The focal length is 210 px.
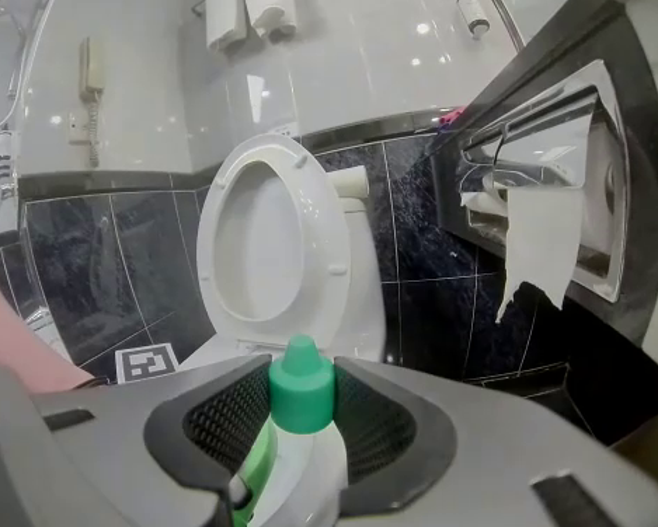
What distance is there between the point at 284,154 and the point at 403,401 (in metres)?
0.412

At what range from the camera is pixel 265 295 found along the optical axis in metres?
0.447

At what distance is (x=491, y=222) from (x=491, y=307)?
0.432 m

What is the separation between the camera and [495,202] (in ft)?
0.796

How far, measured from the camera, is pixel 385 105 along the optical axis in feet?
1.595

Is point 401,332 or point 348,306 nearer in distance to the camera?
point 348,306

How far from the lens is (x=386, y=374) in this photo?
0.089 meters

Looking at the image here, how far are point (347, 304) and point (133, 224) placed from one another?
628mm

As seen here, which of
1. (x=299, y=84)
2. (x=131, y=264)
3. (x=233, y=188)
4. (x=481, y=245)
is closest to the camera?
(x=481, y=245)

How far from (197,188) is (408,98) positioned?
778mm

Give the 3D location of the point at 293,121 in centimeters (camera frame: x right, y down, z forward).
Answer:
(-9.8, -42.5, 54.7)

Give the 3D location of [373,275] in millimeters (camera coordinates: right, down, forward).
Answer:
(102, 28, 483)

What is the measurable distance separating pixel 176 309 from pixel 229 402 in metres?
0.712

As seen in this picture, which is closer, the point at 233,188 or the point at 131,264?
the point at 233,188

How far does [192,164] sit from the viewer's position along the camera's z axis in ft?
2.178

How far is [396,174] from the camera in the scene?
1.763 feet

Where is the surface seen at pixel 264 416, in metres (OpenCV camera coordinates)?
(-0.032, 0.082, 0.097)

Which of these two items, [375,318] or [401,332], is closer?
[375,318]

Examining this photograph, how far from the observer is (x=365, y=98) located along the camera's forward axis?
0.490m

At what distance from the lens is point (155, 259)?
0.534 meters

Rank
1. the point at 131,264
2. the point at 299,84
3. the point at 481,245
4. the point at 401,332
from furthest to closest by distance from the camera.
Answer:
1. the point at 401,332
2. the point at 299,84
3. the point at 131,264
4. the point at 481,245

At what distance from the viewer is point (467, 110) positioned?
25.4cm

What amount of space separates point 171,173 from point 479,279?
3.435ft
